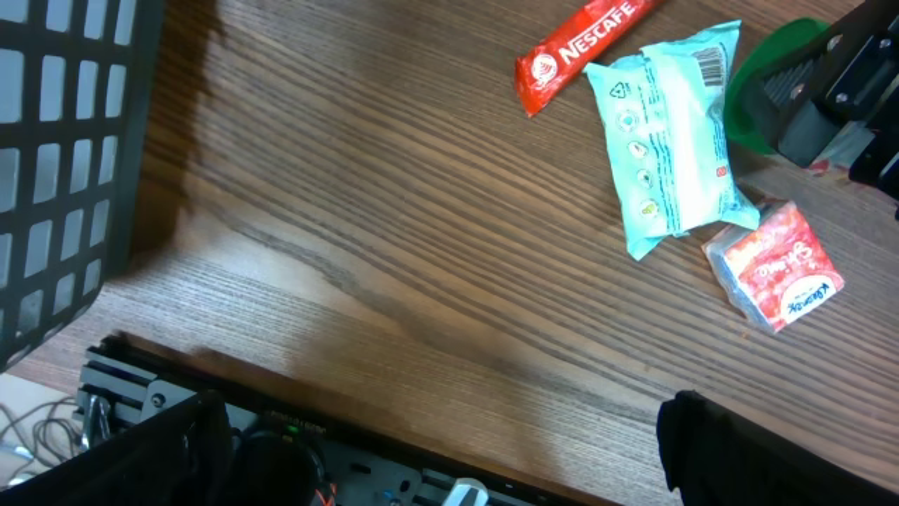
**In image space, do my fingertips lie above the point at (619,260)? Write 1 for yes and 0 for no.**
0

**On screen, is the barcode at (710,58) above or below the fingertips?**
above

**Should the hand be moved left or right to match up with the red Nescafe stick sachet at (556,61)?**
right

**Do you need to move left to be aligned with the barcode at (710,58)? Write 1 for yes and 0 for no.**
0

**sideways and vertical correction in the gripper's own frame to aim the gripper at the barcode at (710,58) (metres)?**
0.141 m to the right, then 0.059 m up

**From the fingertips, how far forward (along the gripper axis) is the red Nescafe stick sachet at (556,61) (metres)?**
approximately 0.217 m

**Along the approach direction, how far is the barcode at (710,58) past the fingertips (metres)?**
approximately 0.195 m

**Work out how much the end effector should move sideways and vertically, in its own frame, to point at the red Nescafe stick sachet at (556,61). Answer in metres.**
0.062 m to the right, then 0.056 m up

